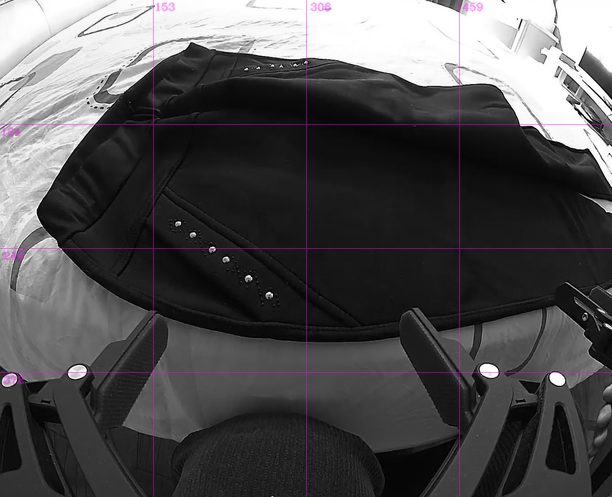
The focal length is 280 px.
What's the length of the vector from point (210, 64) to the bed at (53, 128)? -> 23.4 centimeters
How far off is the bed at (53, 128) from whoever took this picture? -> 23.8 centimeters
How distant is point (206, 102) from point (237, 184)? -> 10.1 centimeters
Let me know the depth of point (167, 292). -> 15.6 centimeters
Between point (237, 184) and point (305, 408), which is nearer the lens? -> point (305, 408)
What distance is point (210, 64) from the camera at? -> 29.1 centimeters
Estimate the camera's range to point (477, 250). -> 20.1 centimeters
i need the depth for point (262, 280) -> 16.9 centimeters
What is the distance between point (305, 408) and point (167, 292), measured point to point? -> 11.1 centimeters
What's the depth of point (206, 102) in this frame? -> 22.7 centimeters
